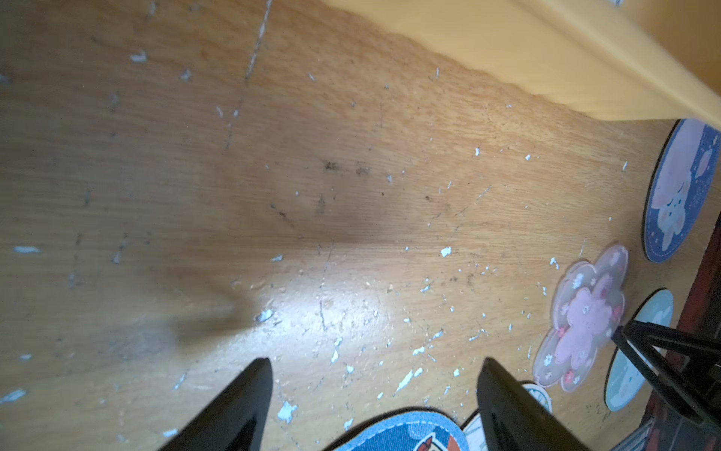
Left or right: which way must the jaws travel to line up with the pink blossom coaster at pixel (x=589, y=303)?
A. right B. left

A.

I need the approach-axis distance from the fingertips to the pink blossom coaster.
A. 0.07 m B. 0.13 m

B.

